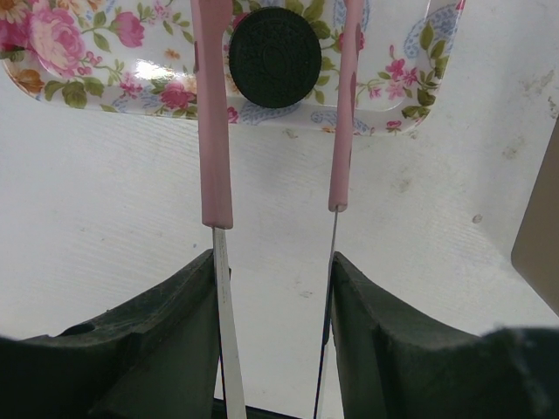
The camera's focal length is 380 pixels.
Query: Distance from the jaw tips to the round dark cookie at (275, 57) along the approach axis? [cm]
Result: Approx. 9.1 centimetres
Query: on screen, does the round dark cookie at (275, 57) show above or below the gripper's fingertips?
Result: Above
